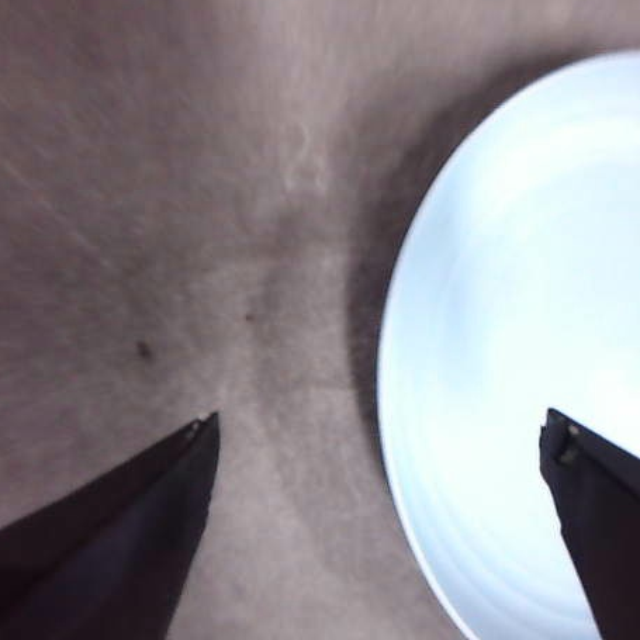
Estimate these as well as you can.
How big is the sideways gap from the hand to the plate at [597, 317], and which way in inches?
It comes to 3 inches right.
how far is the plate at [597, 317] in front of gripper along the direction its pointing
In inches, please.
3 inches in the pointing direction.
